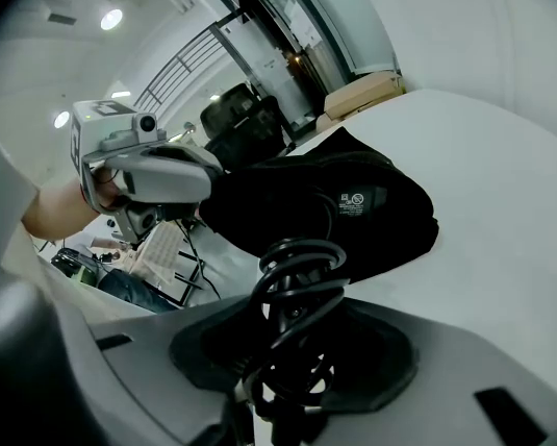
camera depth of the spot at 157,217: 0.6 ft
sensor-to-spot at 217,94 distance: 10.5 ft
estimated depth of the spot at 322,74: 4.7 ft
